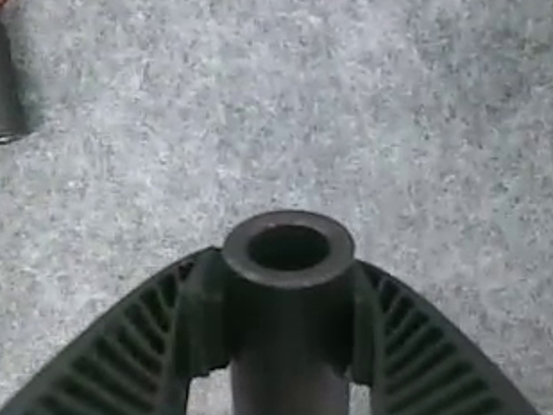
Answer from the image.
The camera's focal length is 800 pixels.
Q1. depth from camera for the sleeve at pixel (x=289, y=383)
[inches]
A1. 5.1 inches

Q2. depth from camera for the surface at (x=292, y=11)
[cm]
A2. 23.5 centimetres

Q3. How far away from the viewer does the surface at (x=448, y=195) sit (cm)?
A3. 23.1 centimetres

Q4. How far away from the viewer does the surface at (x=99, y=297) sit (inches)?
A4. 9.7 inches

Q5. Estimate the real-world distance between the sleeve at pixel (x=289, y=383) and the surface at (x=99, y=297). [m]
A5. 0.129 metres

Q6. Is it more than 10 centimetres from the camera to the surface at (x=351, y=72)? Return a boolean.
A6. true

